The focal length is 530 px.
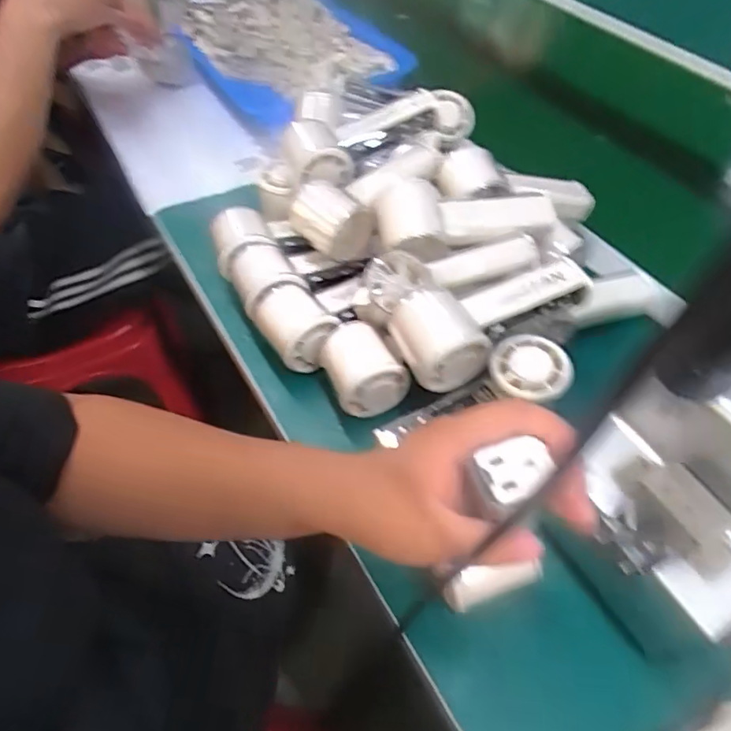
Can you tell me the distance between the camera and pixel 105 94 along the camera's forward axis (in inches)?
30.27

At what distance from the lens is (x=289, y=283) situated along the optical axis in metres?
0.46

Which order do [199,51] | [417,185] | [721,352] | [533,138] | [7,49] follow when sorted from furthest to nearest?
[533,138]
[199,51]
[7,49]
[417,185]
[721,352]

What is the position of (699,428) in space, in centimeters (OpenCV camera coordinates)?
(18.8, 3.6, 30.0)

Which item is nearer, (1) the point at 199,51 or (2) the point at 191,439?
(2) the point at 191,439

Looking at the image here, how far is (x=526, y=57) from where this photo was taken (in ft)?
4.28

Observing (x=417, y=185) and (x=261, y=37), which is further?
(x=261, y=37)

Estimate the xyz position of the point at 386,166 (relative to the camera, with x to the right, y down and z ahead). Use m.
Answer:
(0.019, -0.184, 0.497)

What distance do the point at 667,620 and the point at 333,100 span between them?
549mm

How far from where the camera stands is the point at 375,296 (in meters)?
0.41

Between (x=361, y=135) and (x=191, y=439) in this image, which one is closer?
(x=191, y=439)

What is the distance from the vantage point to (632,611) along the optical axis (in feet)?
1.10

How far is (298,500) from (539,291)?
24.2cm

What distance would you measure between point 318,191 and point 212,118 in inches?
13.83

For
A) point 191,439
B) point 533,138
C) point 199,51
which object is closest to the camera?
point 191,439

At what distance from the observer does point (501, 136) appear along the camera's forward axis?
1190 millimetres

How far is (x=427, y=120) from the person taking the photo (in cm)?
50.4

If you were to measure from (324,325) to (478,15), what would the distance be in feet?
3.39

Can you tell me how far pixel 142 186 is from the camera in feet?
2.16

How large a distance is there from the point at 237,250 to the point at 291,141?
0.12 metres

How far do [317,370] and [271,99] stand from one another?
46.8cm

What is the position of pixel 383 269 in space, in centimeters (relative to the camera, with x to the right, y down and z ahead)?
(1.4, -7.6, 42.4)

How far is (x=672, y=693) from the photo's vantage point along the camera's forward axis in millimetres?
322
